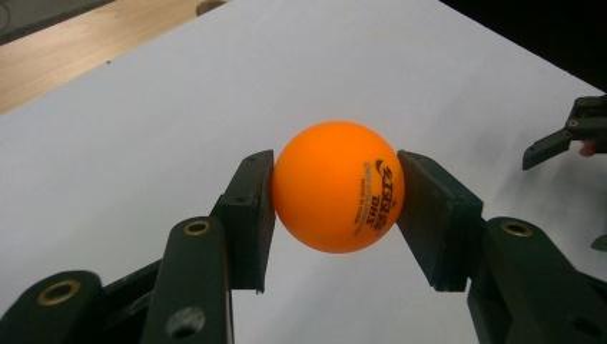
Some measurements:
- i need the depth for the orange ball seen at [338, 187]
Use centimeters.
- Somewhere near 8 cm.
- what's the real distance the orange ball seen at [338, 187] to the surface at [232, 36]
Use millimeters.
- Estimated: 310 mm.
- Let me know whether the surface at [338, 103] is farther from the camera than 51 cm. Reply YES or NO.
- NO.
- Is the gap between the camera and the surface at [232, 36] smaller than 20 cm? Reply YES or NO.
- NO.
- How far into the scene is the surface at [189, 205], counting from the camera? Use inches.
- I'd say 9 in.
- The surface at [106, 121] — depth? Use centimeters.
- 26 cm.
